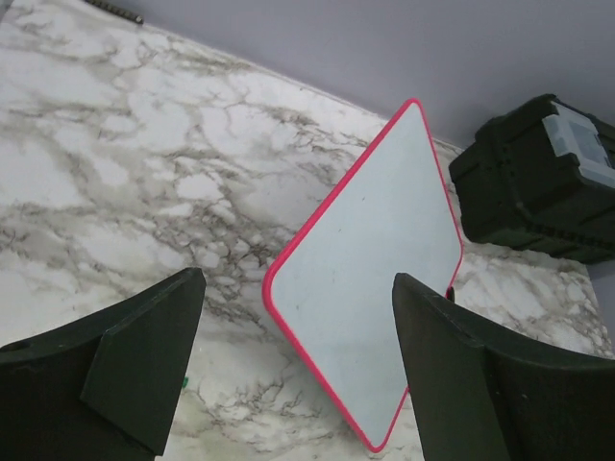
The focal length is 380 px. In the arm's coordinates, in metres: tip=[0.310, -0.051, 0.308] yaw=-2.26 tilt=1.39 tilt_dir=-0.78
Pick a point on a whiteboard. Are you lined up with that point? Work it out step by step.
Whiteboard: at (385, 223)
Where the gripper would land if it went straight down: (177, 376)
Gap right in the image ~ 0.183 m
Gap up in the image ~ 0.159 m
Image right, in the arm's axes = (cos(yaw), sin(yaw)) = (cos(-2.26), sin(-2.26)) = (-0.636, -0.772)
Image up, in the arm's axes = (-sin(yaw), cos(yaw)) = (0.772, -0.636)
Move = gap right * image right + gap up * image up = 0.183 * (-0.636, -0.772) + 0.159 * (0.772, -0.636) = (0.006, -0.242) m
New position = tip + move = (0.310, -0.051) + (0.006, -0.242) = (0.316, -0.293) m
Distance to move = sqrt(0.006**2 + (-0.242)**2) = 0.242 m
Lined up (within 0.02 m)? 0.242 >= 0.02, so no
